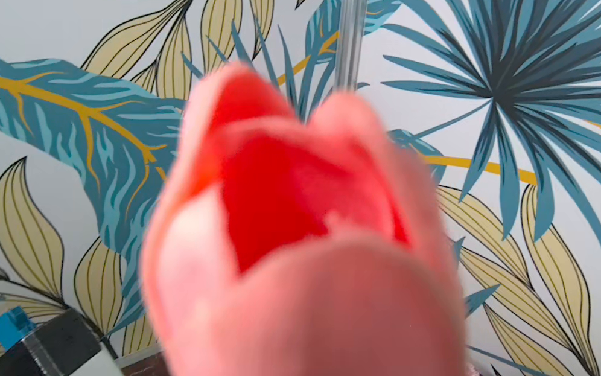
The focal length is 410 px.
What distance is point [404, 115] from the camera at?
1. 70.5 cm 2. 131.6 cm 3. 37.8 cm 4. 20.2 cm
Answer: 1. 70.5 cm
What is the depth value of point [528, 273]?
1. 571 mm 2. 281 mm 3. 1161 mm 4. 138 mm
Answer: 1. 571 mm
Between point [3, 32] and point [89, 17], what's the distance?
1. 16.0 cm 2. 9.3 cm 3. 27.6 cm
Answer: 2. 9.3 cm
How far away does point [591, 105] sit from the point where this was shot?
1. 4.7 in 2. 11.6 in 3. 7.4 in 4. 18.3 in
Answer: 4. 18.3 in
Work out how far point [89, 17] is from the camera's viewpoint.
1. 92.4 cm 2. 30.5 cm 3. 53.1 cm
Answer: 3. 53.1 cm
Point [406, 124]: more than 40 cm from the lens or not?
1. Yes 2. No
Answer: 1. Yes
